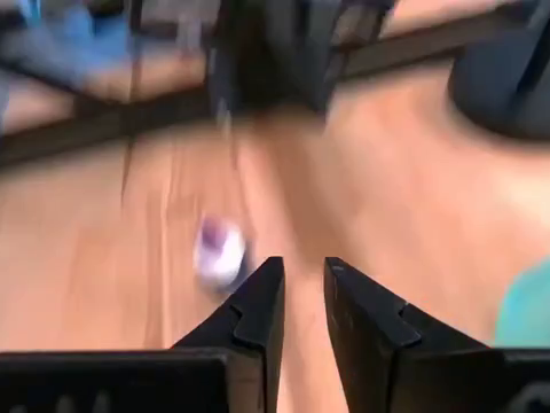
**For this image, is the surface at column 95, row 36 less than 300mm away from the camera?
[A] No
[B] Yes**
[A]

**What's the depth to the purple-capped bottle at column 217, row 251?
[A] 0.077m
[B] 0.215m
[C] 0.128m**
[B]

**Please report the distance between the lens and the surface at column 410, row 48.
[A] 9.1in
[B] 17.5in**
[B]

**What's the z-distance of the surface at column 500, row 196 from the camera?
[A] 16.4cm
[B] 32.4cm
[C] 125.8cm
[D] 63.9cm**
[B]

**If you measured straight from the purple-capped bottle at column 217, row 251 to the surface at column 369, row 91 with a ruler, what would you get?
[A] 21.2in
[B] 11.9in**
[B]

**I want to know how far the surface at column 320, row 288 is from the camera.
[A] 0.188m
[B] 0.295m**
[B]

